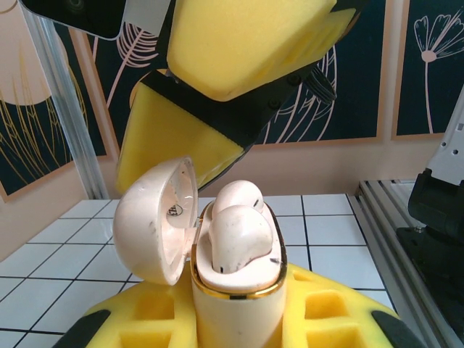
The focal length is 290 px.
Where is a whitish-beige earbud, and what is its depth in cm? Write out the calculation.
Location: (241, 232)
Endpoints: (237, 205), (244, 266)
Apparent size = sqrt((244 - 237)^2 + (266 - 205)^2) = 61 px
Physical size ≈ 1.3 cm
Depth = focal length * physical size / apparent size = 290 * 1.3 / 61 = 6.2 cm
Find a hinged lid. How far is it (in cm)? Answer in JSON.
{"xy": [156, 212], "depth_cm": 5.8}
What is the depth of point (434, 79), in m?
0.59
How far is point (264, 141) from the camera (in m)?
0.71
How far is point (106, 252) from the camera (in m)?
0.56
